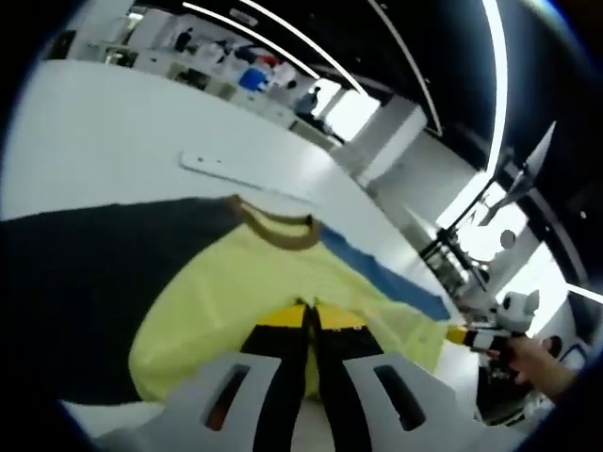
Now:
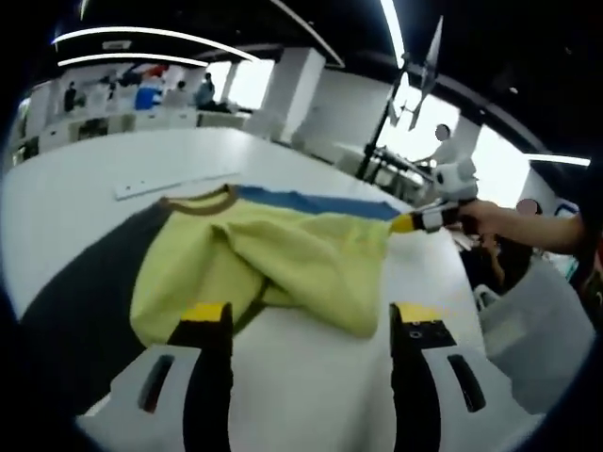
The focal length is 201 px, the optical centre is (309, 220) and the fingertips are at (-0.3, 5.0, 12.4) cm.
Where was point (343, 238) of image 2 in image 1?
[407, 333]
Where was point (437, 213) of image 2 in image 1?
[490, 336]
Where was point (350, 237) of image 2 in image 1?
[413, 334]
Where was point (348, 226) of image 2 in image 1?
[416, 323]
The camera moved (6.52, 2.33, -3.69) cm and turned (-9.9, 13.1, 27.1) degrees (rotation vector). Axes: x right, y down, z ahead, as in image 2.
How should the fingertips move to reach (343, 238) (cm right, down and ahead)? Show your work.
In image 1: (407, 333)
Lens distortion: too large to triangulate
Depth by eye ≈ 29.6 cm
Right of the camera = (x - centre x) * depth / focal length = (343 - 309) * 29.6 / 201 = 5.0 cm
Down from the camera = (y - centre y) * depth / focal length = (238 - 220) * 29.6 / 201 = 2.7 cm
Offset = (right, down, depth) - fingertips = (5.0, 2.7, 29.6) - (-0.3, 5.0, 12.4) = (5.3, -2.3, 17.2) cm
Is that point where the fingertips would close? no
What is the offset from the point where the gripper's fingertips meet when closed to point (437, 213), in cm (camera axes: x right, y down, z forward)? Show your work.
In image 1: (490, 336)
Lens distortion: too large to triangulate
Depth by eye ≈ 27.1 cm
Right of the camera ≈ 20.4 cm
Down from the camera ≈ -1.2 cm
Offset = (right, down, depth) - fingertips = (20.4, -1.2, 27.1) - (-0.3, 5.0, 12.4) = (20.7, -6.2, 14.7) cm
Is that point where the fingertips would close? no
